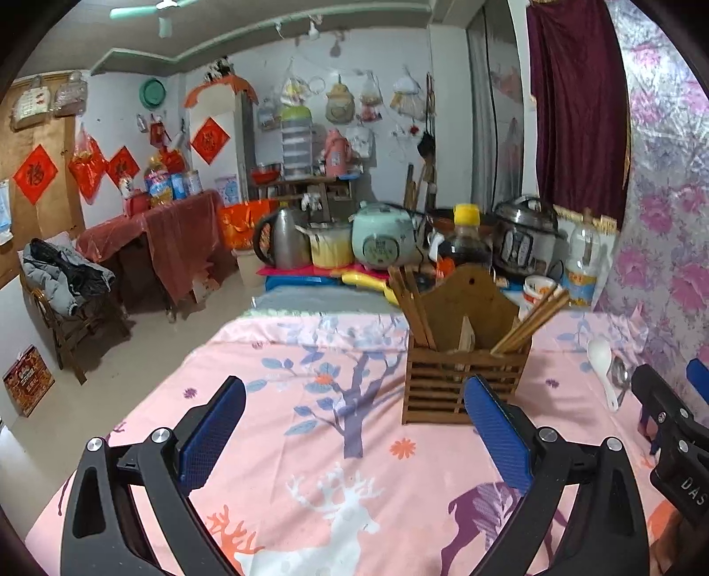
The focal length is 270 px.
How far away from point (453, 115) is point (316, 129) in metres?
1.148

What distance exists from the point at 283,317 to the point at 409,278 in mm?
427

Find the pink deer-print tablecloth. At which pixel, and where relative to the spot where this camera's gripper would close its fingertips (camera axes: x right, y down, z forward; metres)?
[354,443], offset (-0.001, 0.137, 0.168)

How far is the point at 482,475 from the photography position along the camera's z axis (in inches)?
9.43

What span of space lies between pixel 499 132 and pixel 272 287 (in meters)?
2.107

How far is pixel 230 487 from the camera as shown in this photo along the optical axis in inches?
8.94

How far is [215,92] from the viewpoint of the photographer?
62.37 inches

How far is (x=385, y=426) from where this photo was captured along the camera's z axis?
32.4 centimetres

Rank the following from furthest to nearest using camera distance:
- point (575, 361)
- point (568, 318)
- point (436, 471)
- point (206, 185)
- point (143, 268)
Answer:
point (206, 185) → point (143, 268) → point (568, 318) → point (575, 361) → point (436, 471)

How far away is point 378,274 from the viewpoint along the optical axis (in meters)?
0.892

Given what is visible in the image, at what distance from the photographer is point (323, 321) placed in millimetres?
587

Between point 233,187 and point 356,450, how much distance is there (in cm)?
231.9

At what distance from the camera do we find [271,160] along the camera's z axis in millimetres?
2177

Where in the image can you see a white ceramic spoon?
(603, 367)

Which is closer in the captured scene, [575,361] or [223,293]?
[575,361]

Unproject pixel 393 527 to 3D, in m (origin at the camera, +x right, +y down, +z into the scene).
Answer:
(0.036, 0.217, 0.195)

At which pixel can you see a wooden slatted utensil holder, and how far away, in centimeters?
[460,377], 29.4 centimeters

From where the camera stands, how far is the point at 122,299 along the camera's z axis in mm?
1585

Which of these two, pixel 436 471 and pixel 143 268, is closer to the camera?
pixel 436 471

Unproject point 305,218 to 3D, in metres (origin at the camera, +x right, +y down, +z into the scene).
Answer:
(-0.189, -0.310, 0.969)
